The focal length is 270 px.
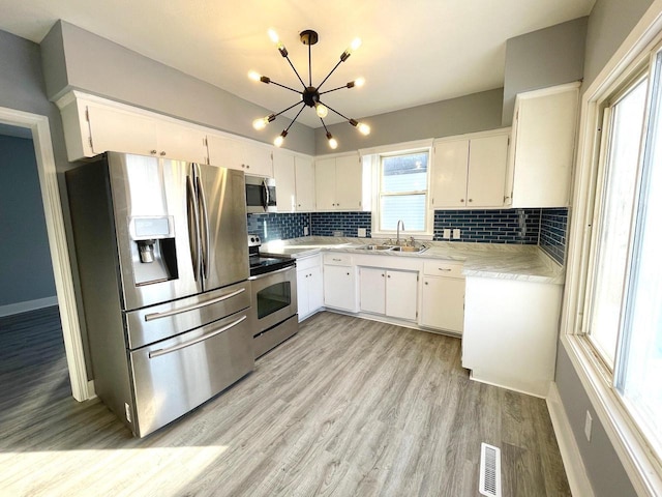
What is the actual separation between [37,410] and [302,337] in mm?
2147

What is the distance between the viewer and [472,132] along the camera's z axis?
9.66 ft

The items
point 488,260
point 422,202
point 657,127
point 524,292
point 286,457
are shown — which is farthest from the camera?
point 422,202

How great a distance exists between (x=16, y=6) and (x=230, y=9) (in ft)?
3.97

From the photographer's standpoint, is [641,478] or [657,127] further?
[657,127]

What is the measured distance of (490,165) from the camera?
2.88 meters

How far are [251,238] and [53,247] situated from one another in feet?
5.65

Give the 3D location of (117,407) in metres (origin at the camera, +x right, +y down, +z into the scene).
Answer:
(-1.48, 1.10, 1.88)

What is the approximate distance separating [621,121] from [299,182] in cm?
311

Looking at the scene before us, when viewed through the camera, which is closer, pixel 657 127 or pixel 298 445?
pixel 657 127

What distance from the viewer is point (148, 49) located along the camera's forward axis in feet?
6.61

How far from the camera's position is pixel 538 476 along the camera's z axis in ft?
4.70

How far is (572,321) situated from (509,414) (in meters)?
0.76

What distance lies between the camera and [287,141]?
3.52m

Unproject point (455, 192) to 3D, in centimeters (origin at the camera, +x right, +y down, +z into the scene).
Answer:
(142, -64, 310)

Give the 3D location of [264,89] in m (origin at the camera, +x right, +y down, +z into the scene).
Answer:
(-0.66, -1.56, 2.68)

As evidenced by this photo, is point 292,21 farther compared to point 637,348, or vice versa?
point 292,21

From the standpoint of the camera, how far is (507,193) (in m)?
2.40

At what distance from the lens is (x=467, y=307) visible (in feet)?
7.33

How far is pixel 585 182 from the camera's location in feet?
5.39

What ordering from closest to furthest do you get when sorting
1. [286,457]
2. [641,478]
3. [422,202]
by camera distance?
[641,478]
[286,457]
[422,202]

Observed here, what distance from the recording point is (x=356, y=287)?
11.5 feet

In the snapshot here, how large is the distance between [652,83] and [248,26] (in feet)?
6.83
